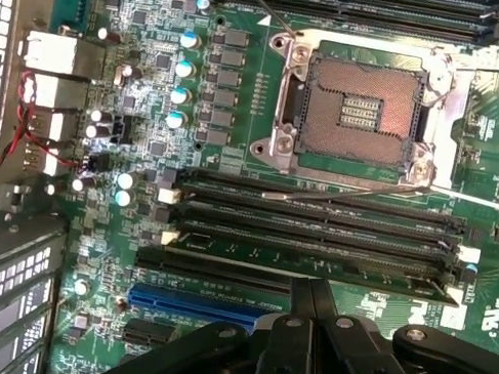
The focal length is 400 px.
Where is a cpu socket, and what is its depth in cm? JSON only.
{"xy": [349, 110], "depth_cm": 20.8}
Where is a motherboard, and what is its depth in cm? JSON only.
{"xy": [422, 86], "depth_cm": 20.5}
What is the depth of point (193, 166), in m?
0.215
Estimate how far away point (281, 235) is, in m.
0.210
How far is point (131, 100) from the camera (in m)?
0.216
